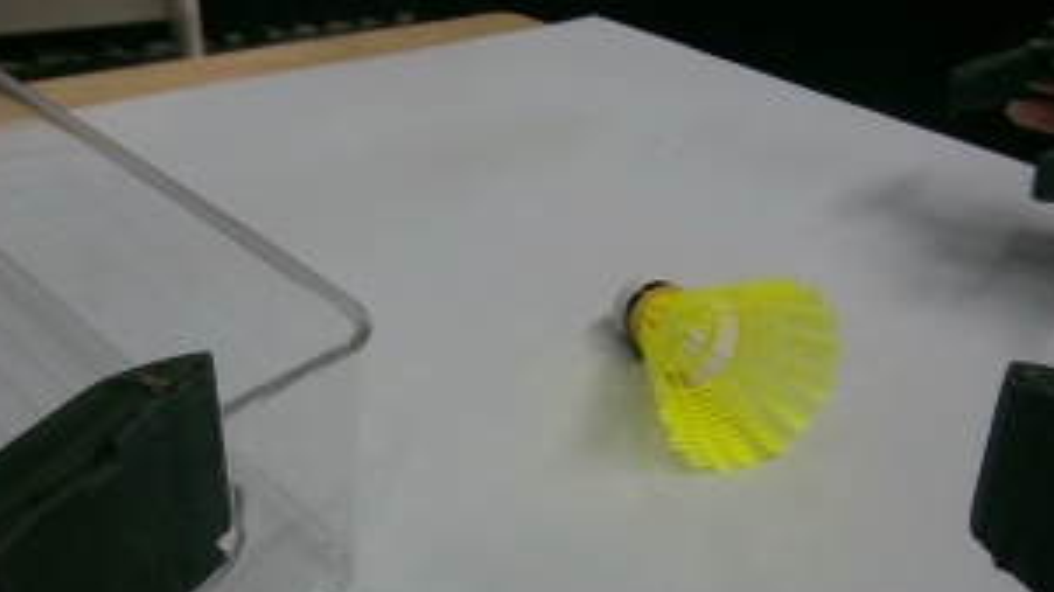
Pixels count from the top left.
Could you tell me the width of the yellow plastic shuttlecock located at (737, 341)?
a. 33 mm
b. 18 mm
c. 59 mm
c
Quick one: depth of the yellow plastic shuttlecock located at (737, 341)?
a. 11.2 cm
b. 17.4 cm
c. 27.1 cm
c
